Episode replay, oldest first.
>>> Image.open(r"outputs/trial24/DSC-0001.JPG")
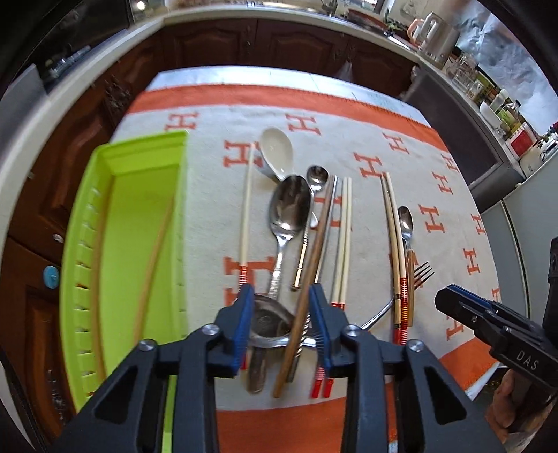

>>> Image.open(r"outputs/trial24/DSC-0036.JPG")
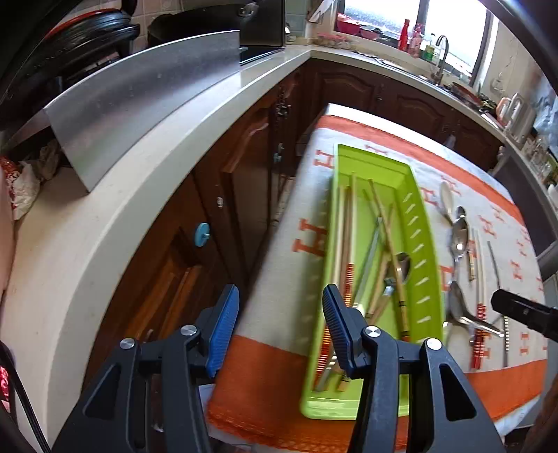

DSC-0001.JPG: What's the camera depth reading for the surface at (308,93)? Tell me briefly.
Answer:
12.9 in, roughly.
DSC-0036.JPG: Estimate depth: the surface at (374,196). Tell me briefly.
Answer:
I'd say 10.6 in.
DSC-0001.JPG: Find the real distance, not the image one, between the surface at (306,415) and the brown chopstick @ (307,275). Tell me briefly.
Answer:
Roughly 5.4 in.
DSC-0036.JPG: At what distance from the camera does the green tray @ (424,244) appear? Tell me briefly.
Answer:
7.7 in or so.
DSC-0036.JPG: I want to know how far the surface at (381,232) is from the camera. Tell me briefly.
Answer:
Maybe 9.4 in.
